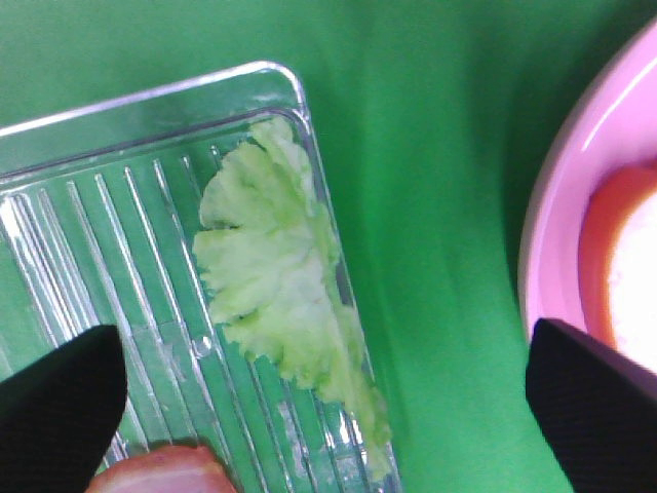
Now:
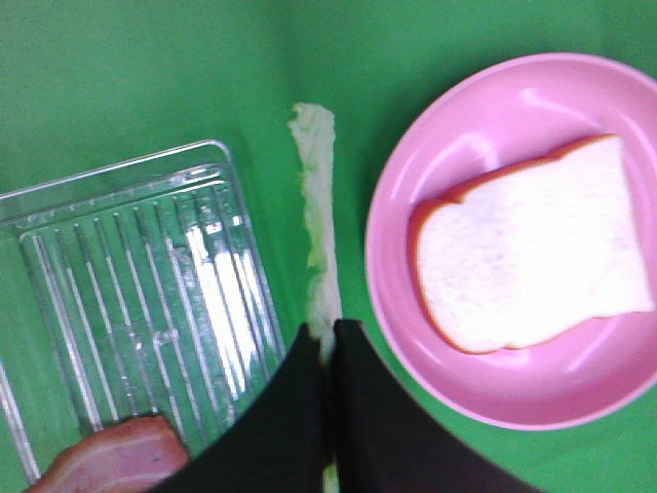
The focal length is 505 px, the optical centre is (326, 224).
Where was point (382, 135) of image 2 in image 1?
[563, 48]
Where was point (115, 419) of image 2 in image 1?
[142, 443]
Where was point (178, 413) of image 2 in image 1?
[225, 442]
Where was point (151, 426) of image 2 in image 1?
[191, 458]
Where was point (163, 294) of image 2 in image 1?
[200, 289]
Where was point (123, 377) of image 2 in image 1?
[150, 393]
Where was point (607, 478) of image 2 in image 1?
out of view
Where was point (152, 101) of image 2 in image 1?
out of view
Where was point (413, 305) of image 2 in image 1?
hidden
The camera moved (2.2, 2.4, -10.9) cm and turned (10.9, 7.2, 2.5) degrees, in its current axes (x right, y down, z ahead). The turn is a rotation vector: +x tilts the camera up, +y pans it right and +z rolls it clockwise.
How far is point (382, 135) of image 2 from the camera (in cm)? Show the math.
Same point in image 1: (563, 48)
Lens distortion: small
With the camera's turn undone = (563, 48) rotated by (-10.9, -7.2, -2.5) degrees = (476, 148)
Shift in x = 476 - 382 = 94 px
Pixels from centre = 476 - 326 = 150 px
Depth = (focal length * move right - pixels from centre * move ahead) / shift = (505 * 2.2 - 150 * (-10.9)) / 94 = (1111 - (-1635)) / 94 = 2746 / 94 = 29.2 cm
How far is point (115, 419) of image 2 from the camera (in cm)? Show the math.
Same point in image 1: (142, 443)
Lens distortion: small
With the camera's turn undone = (142, 443) rotated by (-10.9, -7.2, -2.5) degrees = (53, 599)
Shift in y = 599 - 419 = 180 px
Pixels from centre = 599 - 224 = 375 px
Depth = (focal length * move down - pixels from centre * move ahead) / shift = (505 * 2.4 - 375 * (-10.9)) / 180 = (1212 - (-4087.5)) / 180 = 5299.5 / 180 = 29.4 cm
